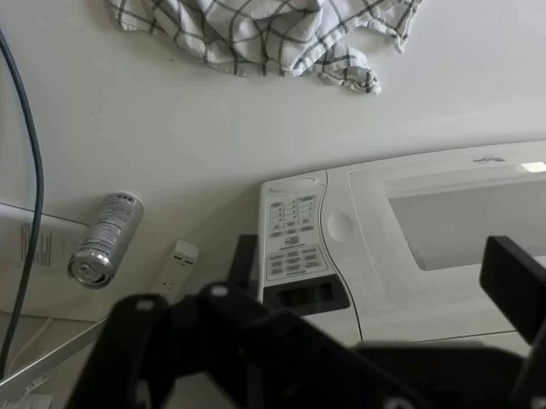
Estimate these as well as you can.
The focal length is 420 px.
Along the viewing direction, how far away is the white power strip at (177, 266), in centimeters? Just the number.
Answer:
70.2
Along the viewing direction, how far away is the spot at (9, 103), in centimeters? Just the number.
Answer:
57.5
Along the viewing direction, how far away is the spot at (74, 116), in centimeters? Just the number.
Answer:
58.5
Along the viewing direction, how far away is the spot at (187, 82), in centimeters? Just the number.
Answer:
55.7
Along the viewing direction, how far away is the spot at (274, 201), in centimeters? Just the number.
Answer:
56.9
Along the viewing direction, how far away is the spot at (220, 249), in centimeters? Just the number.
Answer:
70.9
